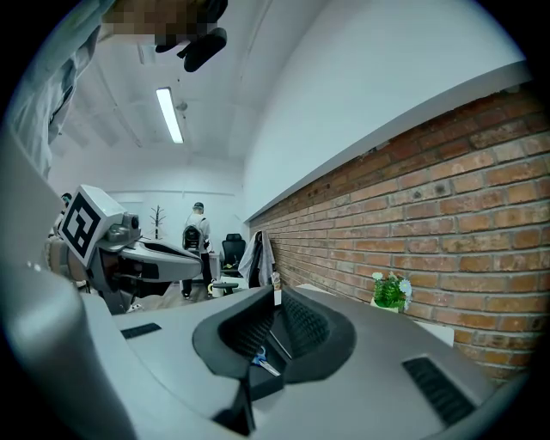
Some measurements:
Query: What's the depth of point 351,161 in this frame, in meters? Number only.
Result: 0.598
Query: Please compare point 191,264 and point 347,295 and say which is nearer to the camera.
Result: point 191,264
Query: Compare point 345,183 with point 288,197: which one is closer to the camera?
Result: point 345,183
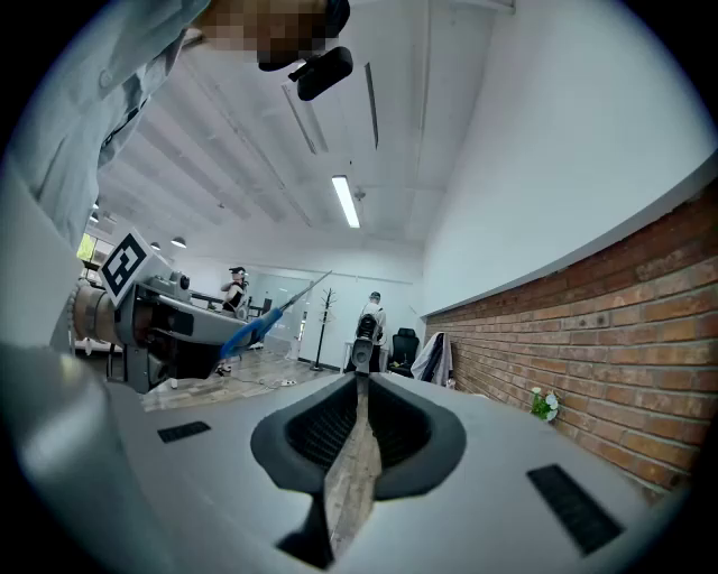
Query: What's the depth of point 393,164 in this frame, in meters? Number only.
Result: 2.125
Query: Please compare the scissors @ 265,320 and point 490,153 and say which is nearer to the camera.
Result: scissors @ 265,320
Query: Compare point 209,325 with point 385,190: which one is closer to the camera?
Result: point 209,325
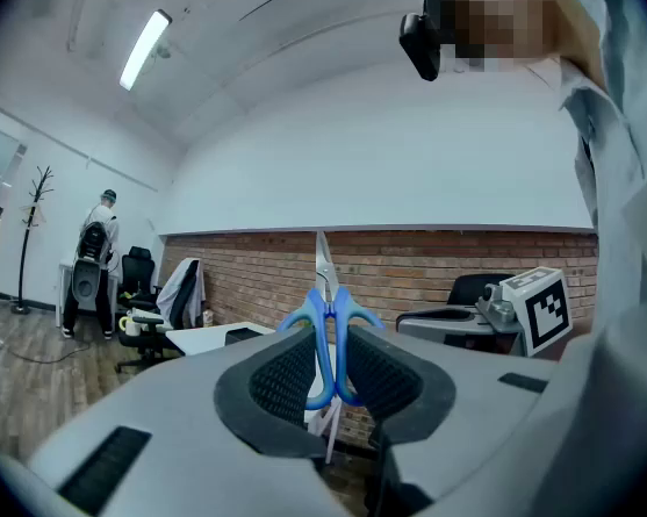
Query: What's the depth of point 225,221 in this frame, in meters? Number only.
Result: 1.436
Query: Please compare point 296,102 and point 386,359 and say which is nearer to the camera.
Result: point 386,359
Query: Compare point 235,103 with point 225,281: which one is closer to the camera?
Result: point 225,281
